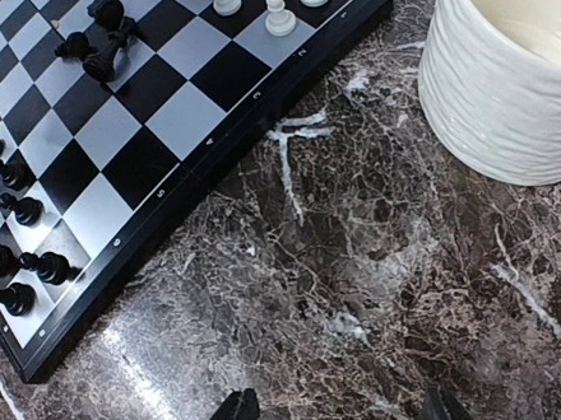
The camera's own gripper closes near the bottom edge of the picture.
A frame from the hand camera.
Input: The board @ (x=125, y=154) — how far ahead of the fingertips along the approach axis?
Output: About 125 mm
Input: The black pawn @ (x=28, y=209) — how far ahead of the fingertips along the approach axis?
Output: About 103 mm
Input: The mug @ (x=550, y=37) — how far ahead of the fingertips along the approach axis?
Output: About 146 mm
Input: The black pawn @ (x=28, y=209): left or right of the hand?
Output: Left
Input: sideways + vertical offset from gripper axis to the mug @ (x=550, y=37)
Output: 105 mm to the right / 73 mm up
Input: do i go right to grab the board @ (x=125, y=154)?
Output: Nope
